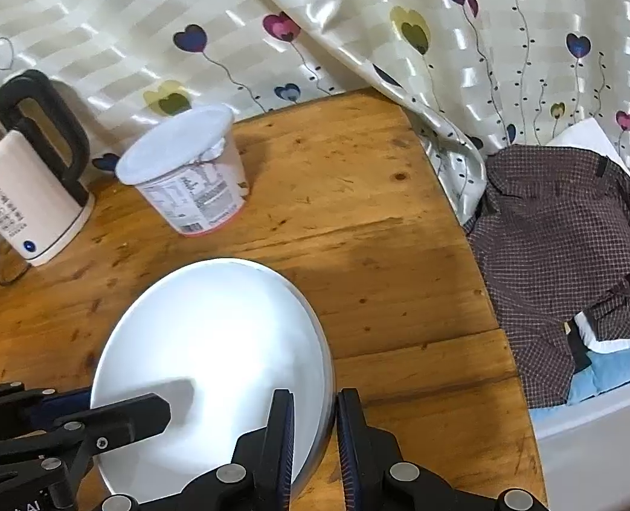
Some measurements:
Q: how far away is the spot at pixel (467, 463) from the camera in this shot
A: 15.9cm.
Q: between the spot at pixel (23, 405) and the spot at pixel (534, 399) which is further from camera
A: The more distant is the spot at pixel (534, 399).
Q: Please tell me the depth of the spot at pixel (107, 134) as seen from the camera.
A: Depth: 47.0cm.
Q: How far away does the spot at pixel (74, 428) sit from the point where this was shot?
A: 10.2cm or so.
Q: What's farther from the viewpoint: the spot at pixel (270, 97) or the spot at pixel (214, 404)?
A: The spot at pixel (270, 97), it's more distant.
